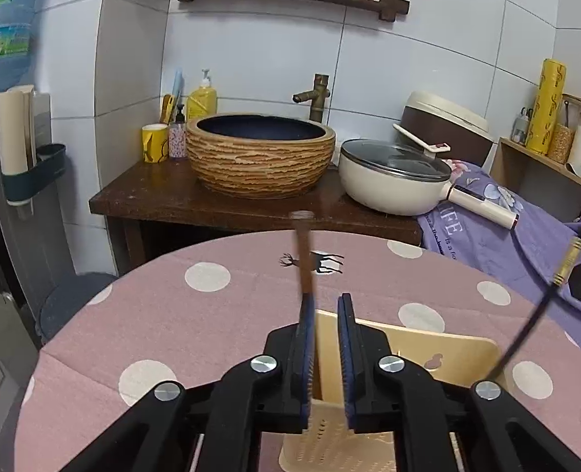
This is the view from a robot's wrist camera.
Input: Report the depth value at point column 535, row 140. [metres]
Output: That's 0.842 metres.
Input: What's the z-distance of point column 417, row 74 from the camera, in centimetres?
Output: I'd say 91.7 centimetres.
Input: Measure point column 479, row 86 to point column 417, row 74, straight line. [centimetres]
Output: Roughly 26.5 centimetres in a straight line.
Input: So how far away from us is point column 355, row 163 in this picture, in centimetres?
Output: Roughly 68.2 centimetres.
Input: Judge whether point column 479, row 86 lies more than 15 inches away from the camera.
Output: yes
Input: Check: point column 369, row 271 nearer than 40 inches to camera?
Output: yes
